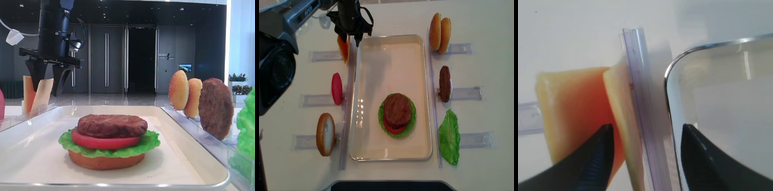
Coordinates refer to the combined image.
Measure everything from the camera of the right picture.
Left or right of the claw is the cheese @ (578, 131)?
left

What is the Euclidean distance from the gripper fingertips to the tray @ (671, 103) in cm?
6.2

